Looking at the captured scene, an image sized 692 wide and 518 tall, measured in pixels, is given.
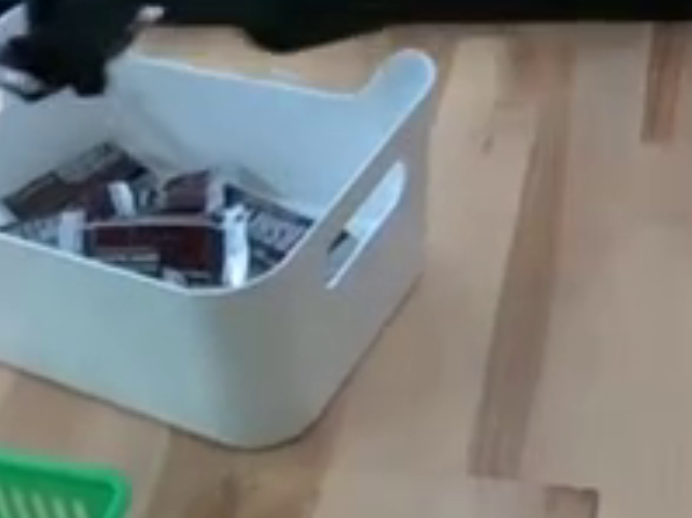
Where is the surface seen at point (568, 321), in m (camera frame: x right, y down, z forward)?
(0.079, 0.023, 0.412)

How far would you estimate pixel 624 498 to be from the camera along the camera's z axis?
13.80 inches

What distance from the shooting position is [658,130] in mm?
492

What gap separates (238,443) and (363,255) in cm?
7.6

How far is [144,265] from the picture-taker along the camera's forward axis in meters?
0.438

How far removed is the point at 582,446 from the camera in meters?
0.368

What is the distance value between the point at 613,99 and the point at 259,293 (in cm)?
24.4

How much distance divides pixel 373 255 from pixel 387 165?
3.1 cm

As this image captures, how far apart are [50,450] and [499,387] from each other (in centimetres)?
16.0

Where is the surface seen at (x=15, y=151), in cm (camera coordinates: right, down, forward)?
(-14.1, -4.5, 47.9)

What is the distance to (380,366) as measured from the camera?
40.5 centimetres

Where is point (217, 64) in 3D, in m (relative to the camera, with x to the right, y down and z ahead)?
(-0.065, -0.096, 0.577)

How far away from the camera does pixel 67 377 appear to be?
0.405 meters

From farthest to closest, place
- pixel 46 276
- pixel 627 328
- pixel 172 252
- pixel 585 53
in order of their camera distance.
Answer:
1. pixel 585 53
2. pixel 172 252
3. pixel 627 328
4. pixel 46 276

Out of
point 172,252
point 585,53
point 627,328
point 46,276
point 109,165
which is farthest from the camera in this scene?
point 585,53

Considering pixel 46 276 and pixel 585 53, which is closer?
pixel 46 276

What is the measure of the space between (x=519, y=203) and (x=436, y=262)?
0.155 feet

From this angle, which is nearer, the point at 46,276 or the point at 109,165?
the point at 46,276

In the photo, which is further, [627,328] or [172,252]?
[172,252]

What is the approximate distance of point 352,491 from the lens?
0.363m

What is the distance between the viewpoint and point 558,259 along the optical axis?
0.438 meters

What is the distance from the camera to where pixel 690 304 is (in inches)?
16.22

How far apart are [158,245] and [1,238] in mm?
97
